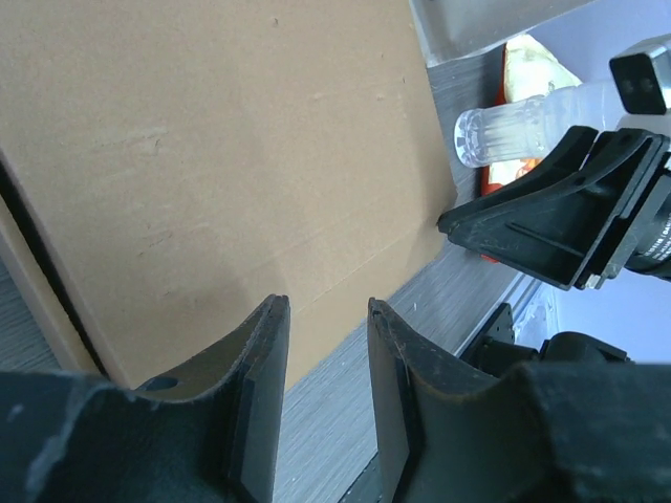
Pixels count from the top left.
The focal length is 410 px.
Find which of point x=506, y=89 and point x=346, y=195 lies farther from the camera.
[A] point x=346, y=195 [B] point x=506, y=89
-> [B] point x=506, y=89
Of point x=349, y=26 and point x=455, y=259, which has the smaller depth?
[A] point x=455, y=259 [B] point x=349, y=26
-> [B] point x=349, y=26
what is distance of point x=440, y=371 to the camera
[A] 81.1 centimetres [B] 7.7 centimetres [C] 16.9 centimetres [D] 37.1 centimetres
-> [B] 7.7 centimetres
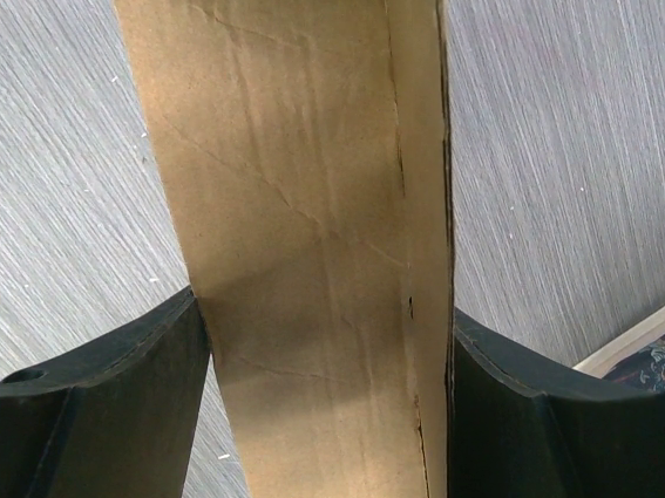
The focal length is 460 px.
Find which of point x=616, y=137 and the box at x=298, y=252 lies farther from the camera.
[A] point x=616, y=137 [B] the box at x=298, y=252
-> [A] point x=616, y=137
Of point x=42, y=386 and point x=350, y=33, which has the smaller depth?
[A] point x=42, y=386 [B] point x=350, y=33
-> [A] point x=42, y=386
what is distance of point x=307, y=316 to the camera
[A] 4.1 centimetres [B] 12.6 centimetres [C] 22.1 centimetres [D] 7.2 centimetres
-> [B] 12.6 centimetres
